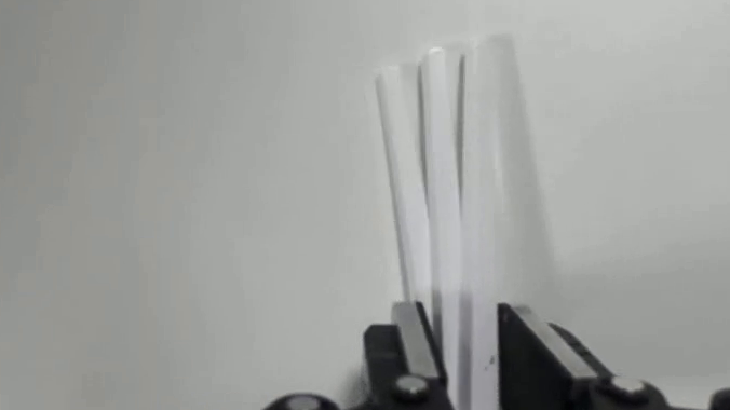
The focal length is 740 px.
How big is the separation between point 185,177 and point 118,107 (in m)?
0.026

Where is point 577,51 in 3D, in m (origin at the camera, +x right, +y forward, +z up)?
(0.049, 0.178, 0.035)

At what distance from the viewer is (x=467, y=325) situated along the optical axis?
0.174 m

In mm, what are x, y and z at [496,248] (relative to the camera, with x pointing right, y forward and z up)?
(30, 175, -10)

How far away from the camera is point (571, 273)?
0.172m

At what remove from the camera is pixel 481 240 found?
17.5cm

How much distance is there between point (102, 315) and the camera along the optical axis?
0.606ft

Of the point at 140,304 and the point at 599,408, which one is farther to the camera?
the point at 140,304

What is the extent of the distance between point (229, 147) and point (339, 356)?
59 millimetres

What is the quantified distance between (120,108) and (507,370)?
0.380 feet

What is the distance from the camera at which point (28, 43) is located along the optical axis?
0.194 m

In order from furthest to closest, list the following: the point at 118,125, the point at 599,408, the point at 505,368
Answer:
the point at 118,125
the point at 505,368
the point at 599,408

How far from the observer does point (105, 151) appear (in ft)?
0.620

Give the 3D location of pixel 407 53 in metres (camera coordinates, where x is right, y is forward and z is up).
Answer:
(0.010, 0.182, 0.036)

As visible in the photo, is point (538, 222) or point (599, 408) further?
point (538, 222)

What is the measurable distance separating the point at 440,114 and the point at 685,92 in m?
0.054

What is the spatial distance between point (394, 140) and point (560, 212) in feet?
0.138

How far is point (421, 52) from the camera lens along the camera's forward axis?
18.2cm

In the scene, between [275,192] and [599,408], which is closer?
[599,408]

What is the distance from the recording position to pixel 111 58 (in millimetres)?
191

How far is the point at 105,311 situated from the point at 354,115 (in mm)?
81

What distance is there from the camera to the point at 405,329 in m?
0.152

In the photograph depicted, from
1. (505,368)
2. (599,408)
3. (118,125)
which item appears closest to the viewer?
(599,408)
